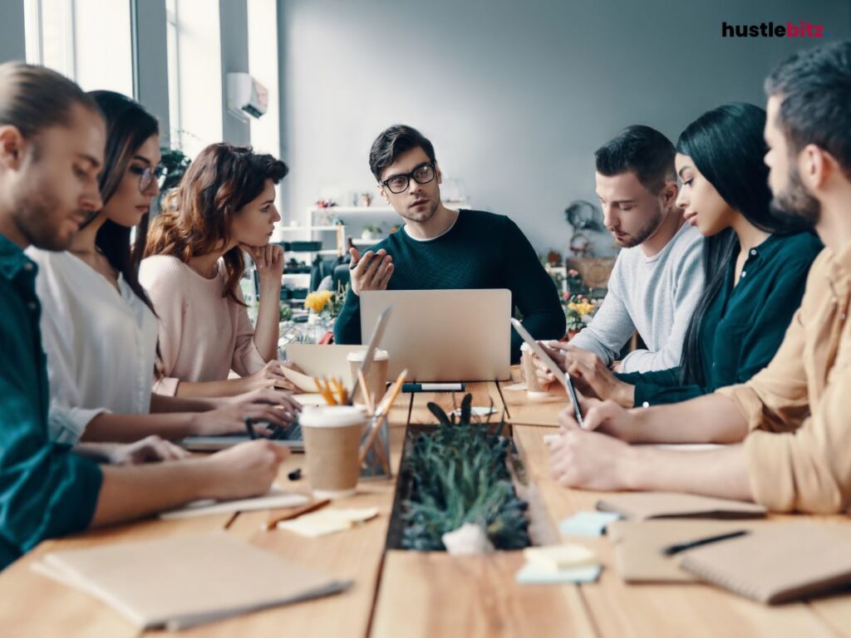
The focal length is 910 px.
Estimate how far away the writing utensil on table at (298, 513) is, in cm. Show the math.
Edge pixels: (265, 527), (330, 498)
Physical span across the view: about 9.0 cm
Apparent span = sqrt((330 - 265)^2 + (527 - 498)^2) = 71 px
Depth = focal length * physical span / apparent span = 910 * 9.0 / 71 = 115.4 cm
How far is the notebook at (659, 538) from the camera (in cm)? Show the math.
Edge pixels: (609, 529), (751, 529)
Physical span across the view: about 15.8 cm
Apparent span = 751 - 609 = 142 px
Depth = focal length * physical span / apparent span = 910 * 15.8 / 142 = 101.3 cm
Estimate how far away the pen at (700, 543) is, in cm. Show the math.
Edge pixels: (662, 554), (746, 530)
Physical span across the view: about 9.7 cm
Apparent span = sqrt((746 - 662)^2 + (554 - 530)^2) = 87 px
Depth = focal length * physical span / apparent span = 910 * 9.7 / 87 = 101.5 cm
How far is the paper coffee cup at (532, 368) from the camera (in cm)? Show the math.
Edge pixels: (522, 345), (541, 397)
Physical span across the view: about 12.9 cm
Apparent span = sqrt((541 - 522)^2 + (397 - 345)^2) = 55 px
Depth = focal length * physical span / apparent span = 910 * 12.9 / 55 = 213.4 cm
